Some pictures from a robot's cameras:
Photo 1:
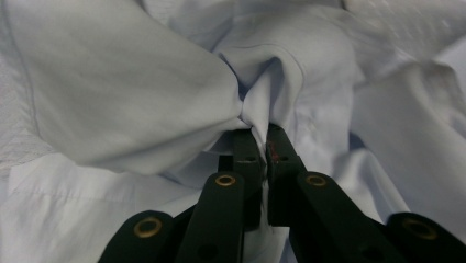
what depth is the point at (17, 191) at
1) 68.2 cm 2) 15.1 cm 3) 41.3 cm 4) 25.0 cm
2) 15.1 cm
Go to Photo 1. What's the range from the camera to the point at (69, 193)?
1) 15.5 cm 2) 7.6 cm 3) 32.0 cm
1) 15.5 cm
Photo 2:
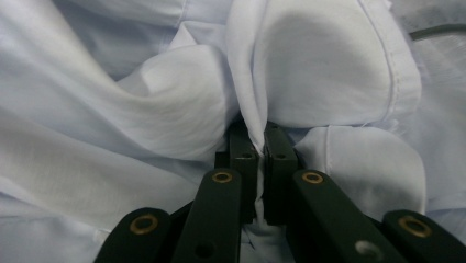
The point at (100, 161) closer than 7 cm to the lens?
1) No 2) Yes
1) No
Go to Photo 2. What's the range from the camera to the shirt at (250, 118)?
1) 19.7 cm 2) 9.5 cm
2) 9.5 cm
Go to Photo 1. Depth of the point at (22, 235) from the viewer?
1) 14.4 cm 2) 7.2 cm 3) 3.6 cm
1) 14.4 cm
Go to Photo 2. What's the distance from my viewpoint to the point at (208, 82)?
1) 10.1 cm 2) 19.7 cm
1) 10.1 cm
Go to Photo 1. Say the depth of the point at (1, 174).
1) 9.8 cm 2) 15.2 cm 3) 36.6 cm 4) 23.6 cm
2) 15.2 cm
